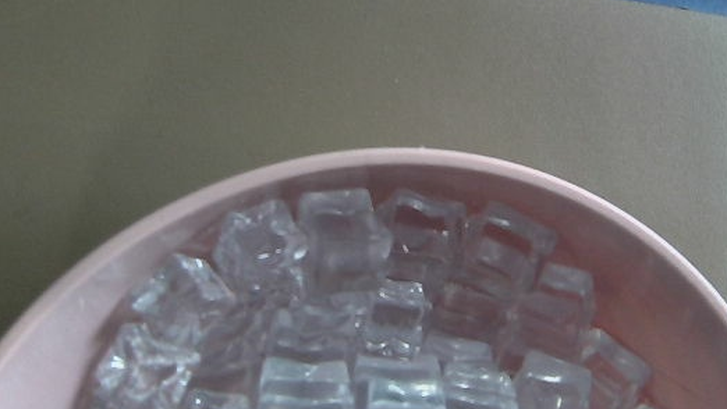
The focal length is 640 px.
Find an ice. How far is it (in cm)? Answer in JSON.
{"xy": [305, 404], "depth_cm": 18.0}
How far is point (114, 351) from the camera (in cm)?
17.5
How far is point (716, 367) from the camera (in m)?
0.164
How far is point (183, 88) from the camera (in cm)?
23.0
